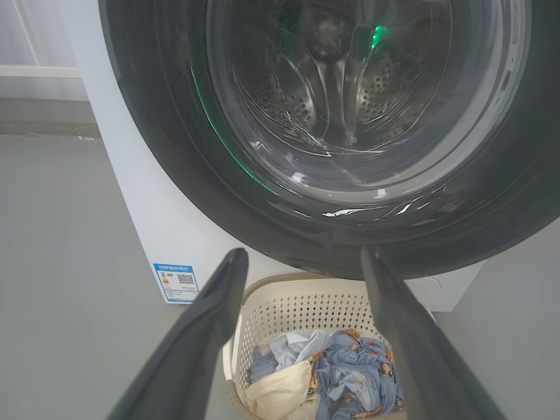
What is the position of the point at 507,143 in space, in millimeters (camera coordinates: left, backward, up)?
(-248, -286, 73)

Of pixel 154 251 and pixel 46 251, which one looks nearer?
pixel 154 251

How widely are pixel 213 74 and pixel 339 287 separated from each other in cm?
37.9

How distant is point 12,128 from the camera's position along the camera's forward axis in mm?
1085

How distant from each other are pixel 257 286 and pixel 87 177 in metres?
0.763

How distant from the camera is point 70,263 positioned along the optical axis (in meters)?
0.666

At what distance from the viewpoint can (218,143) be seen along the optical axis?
346 mm

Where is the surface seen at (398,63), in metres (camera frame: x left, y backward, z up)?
(-0.142, -0.330, 0.178)

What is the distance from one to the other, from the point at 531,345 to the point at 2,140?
1711 mm

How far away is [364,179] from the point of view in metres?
0.386

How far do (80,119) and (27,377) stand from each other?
0.909 meters

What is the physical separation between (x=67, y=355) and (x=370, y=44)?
25.82 inches

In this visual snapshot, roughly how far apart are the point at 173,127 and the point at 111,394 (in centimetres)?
41.5

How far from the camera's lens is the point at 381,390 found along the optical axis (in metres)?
0.391

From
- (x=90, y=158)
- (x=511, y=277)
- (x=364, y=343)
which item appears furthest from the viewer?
(x=90, y=158)

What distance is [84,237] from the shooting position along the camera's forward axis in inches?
28.84

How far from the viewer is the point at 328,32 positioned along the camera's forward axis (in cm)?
32.5

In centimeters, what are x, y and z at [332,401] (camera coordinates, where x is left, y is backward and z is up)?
(-7.5, -40.9, -27.4)

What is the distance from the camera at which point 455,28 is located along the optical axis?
280 millimetres

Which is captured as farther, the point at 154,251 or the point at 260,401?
the point at 154,251

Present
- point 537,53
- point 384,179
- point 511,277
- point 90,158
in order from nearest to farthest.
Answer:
point 537,53 → point 384,179 → point 511,277 → point 90,158

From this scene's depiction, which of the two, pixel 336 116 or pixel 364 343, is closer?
pixel 336 116

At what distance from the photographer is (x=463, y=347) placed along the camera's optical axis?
500 millimetres
